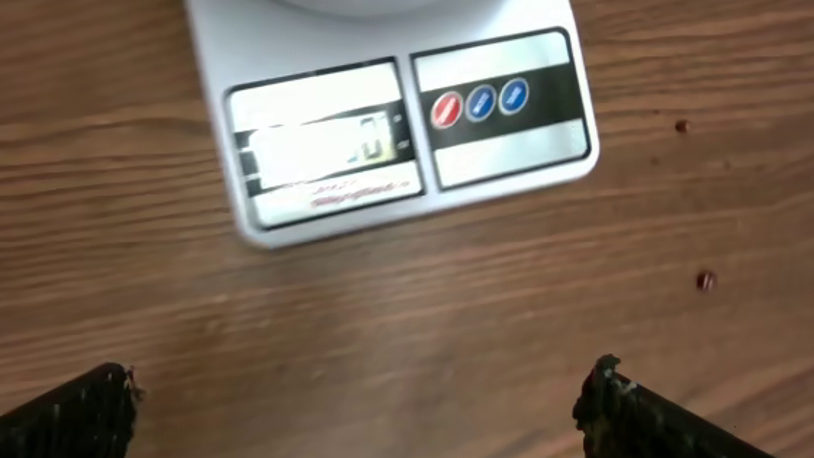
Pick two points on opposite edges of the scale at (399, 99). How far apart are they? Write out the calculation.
Actual size ~ 15.3 cm
Edge pixels: (209, 109), (576, 34)
Size in pixels = sqrt((576 - 209)**2 + (109 - 34)**2) = 375 px
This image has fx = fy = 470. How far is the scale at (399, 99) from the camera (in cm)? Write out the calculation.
Distance from the camera = focal length * actual size / size in pixels = 470 * 15.3 / 375 = 19.2 cm
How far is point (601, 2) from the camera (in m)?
0.222
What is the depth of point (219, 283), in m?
0.190
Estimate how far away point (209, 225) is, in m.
0.192
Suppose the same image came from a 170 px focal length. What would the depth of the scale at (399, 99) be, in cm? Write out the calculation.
Distance from the camera = focal length * actual size / size in pixels = 170 * 15.3 / 375 = 6.9 cm
